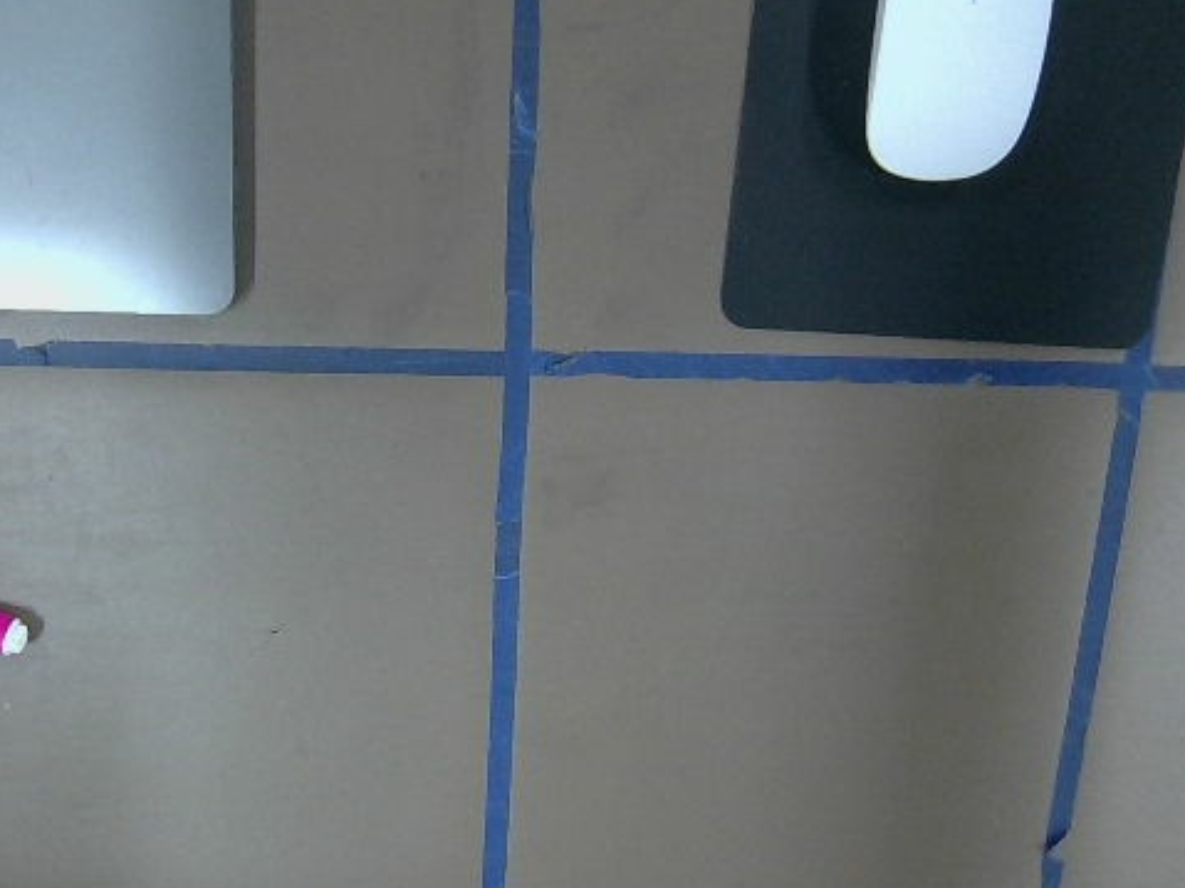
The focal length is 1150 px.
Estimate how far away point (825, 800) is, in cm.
48.1
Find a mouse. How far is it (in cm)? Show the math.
Position in the image: (966, 55)
Edges: (875, 41), (1042, 62)
Apparent span = √((1042 − 875)² + (62 − 41)²) = 168 px
Actual span ≈ 5.9 cm
Distance = focal length × actual span / apparent span = 1150 × 5.9 / 168 = 40.4 cm
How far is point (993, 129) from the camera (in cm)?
40.2
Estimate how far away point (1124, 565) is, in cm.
45.7
